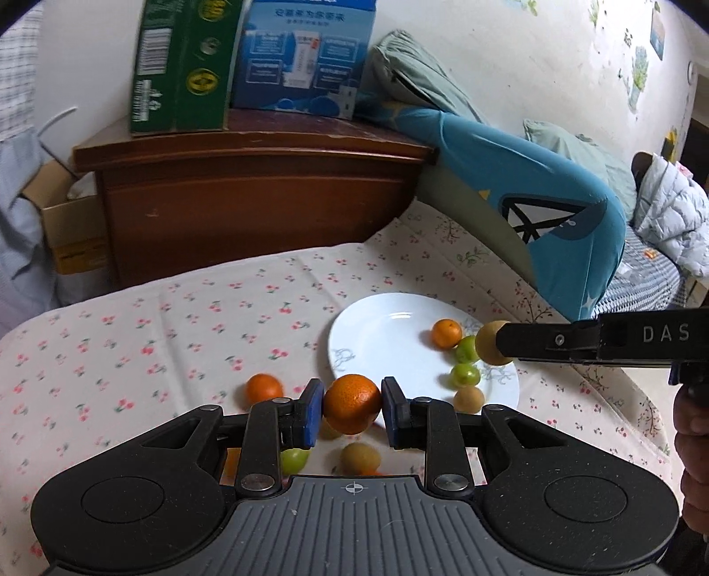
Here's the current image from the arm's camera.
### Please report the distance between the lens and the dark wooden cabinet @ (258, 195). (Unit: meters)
0.397 meters.

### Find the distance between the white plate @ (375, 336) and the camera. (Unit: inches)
13.8 inches.

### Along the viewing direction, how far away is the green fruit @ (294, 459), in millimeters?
213 millimeters.

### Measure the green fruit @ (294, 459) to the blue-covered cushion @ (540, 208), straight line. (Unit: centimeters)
36.0 centimeters.

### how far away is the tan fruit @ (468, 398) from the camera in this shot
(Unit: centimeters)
27.8 centimeters.

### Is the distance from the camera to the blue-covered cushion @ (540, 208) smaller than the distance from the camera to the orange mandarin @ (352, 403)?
No.

